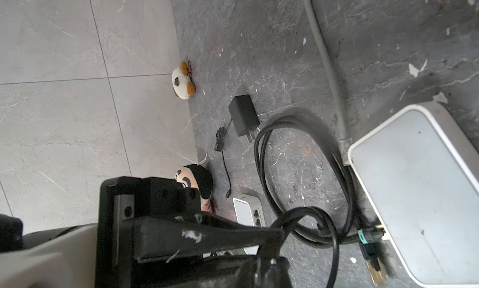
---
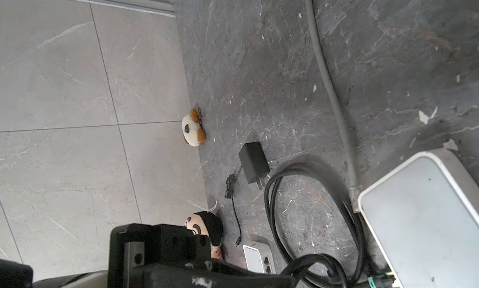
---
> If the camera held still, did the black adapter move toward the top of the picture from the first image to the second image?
no
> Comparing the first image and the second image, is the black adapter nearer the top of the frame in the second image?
no
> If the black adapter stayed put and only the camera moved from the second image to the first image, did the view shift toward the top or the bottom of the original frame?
the bottom
